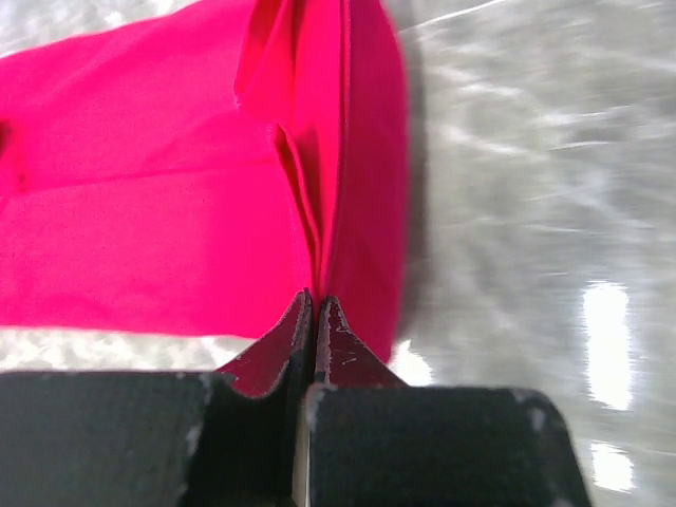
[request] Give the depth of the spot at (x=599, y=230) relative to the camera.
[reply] 195 millimeters
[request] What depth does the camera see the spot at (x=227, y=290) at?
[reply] 263 millimeters
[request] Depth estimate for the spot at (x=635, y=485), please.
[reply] 189 millimeters
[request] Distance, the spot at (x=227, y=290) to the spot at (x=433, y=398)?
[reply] 243 millimeters
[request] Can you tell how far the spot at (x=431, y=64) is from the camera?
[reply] 224 millimeters
